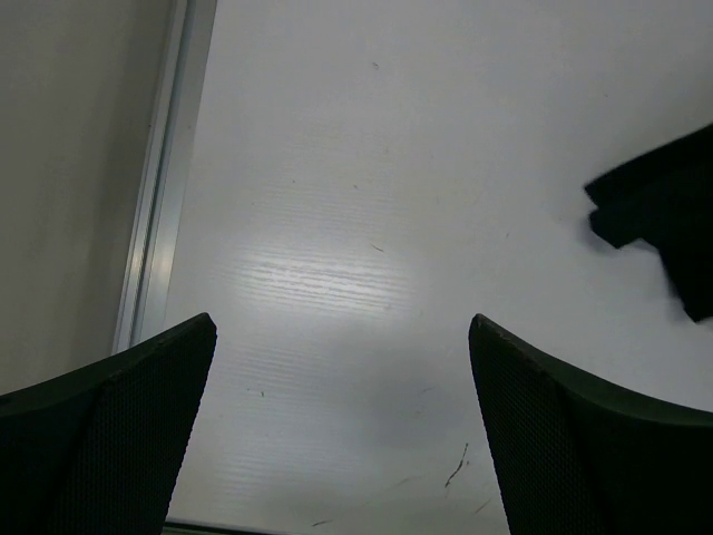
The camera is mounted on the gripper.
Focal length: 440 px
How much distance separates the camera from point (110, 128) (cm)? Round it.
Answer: 39 centimetres
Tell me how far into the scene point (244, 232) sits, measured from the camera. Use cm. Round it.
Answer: 38 centimetres
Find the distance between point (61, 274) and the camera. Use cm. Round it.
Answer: 38 centimetres
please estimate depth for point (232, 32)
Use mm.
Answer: 402 millimetres
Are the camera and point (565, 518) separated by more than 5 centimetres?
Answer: yes
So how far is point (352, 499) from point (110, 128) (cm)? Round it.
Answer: 39 centimetres
